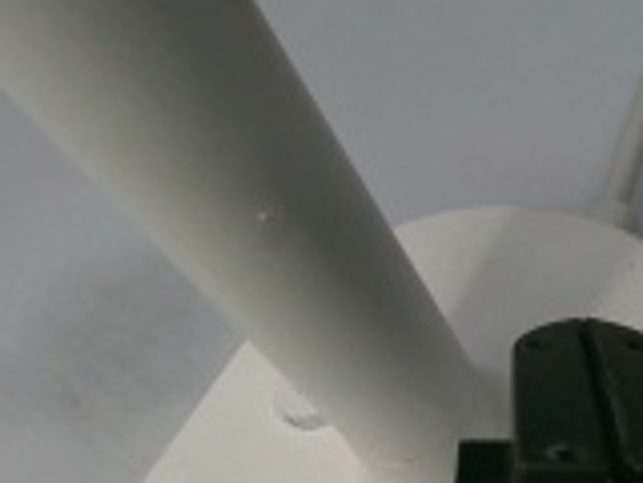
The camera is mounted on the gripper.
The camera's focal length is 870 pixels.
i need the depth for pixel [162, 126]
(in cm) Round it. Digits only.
8
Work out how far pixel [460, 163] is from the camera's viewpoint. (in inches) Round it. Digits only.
8
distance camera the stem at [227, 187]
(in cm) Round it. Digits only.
8
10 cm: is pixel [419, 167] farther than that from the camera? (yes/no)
yes
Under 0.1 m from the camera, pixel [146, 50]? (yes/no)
yes
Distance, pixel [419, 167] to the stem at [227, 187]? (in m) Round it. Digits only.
0.14
